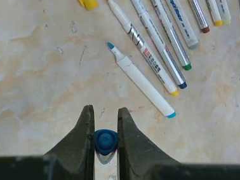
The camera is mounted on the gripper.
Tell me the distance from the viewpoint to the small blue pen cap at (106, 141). Approximately 118 mm.
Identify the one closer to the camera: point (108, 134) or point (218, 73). Point (108, 134).
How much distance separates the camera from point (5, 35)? Approximately 183 mm.
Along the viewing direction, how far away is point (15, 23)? Approximately 188 mm.
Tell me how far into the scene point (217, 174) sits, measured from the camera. Approximately 34 mm.
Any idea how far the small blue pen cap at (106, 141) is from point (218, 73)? Approximately 276 mm.
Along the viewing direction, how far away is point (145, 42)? Approximately 257 mm.
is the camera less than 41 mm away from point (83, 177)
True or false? False.
